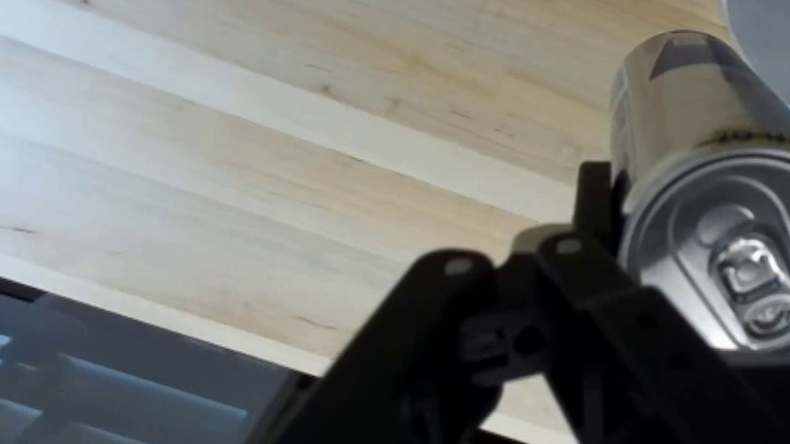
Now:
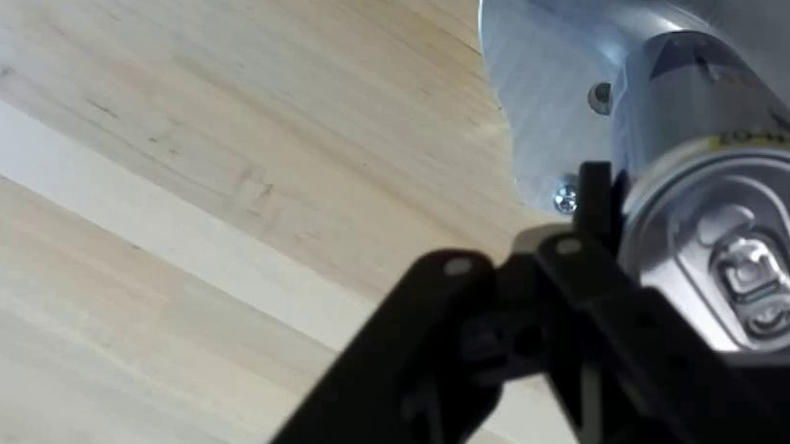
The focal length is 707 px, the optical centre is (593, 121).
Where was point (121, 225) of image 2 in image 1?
[481, 193]
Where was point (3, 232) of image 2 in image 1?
[403, 211]
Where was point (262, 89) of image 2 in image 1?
[567, 80]
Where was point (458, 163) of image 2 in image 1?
hidden
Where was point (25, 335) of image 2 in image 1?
hidden
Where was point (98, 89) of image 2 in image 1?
[457, 102]
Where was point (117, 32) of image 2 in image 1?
[466, 60]
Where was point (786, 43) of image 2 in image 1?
out of view
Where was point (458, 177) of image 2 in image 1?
hidden
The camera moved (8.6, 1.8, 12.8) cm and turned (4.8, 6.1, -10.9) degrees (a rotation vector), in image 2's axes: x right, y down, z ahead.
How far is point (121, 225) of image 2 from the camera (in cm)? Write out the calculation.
Match in image 1: (481, 193)
Lens distortion: small
With the camera's turn undone = (481, 193) rotated by (-4.8, -6.1, 10.9) degrees = (383, 225)
Disparity in x = 383 − 121 = 262 px
Pixels from centre = 383 − 593 = -210 px
Depth = (focal length × move right − pixels from centre × move ahead) / disparity = (707 × 8.6 − (-210) × 12.8) / 262 = (6080.2 − (-2688)) / 262 = 8768.2 / 262 = 33.5 cm
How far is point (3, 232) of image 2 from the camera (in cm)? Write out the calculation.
Match in image 1: (403, 211)
Lens distortion: small
With the camera's turn undone = (403, 211) rotated by (-4.8, -6.1, 10.9) degrees = (297, 229)
Disparity in x = 297 − 3 = 294 px
Pixels from centre = 297 − 593 = -296 px
Depth = (focal length × move right − pixels from centre × move ahead) / disparity = (707 × 8.6 − (-296) × 12.8) / 294 = (6080.2 − (-3788.8)) / 294 = 9869 / 294 = 33.6 cm
